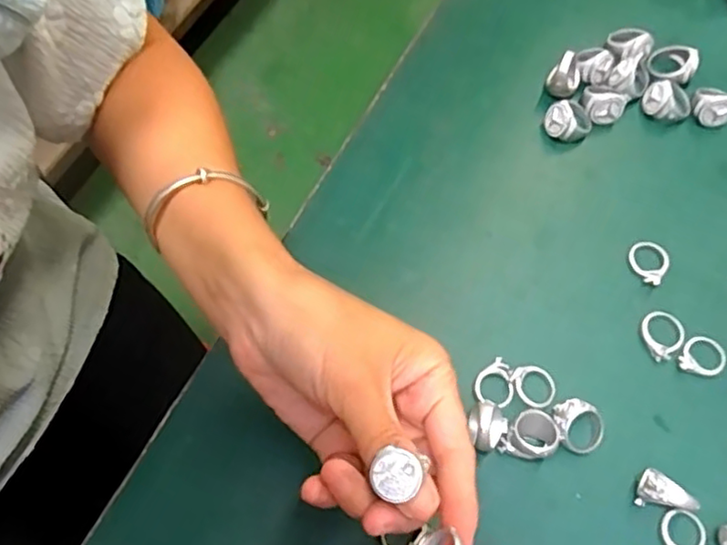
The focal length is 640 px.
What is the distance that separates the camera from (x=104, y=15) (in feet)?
1.057

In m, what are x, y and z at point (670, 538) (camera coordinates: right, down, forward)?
(0.149, 0.129, 0.307)

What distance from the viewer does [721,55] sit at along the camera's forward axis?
1.421 ft

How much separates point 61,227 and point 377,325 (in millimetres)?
323

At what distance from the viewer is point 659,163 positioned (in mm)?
402

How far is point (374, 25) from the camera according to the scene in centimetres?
134.7

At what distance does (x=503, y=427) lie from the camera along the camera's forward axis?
12.53 inches

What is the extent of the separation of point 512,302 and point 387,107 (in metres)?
0.146

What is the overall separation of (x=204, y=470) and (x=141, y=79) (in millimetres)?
206

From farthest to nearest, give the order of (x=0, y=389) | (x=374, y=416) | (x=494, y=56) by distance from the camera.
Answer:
1. (x=494, y=56)
2. (x=0, y=389)
3. (x=374, y=416)

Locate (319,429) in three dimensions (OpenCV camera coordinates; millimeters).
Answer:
(-18, 65, 260)

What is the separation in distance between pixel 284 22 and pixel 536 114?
1086 millimetres

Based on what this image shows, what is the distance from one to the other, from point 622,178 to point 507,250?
3.52 inches

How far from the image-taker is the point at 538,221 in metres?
0.378

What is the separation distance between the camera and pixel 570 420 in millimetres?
317

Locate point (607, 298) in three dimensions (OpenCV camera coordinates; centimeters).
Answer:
(13.6, 1.5, 36.1)

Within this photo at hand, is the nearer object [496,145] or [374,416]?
[374,416]

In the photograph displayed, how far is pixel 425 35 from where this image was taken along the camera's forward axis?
0.431m

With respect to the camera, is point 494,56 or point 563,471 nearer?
point 563,471

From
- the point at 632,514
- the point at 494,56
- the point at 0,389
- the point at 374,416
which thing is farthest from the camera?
the point at 494,56

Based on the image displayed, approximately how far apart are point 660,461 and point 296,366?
206 mm

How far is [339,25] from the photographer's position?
4.449ft

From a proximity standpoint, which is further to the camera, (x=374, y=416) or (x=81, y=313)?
(x=81, y=313)
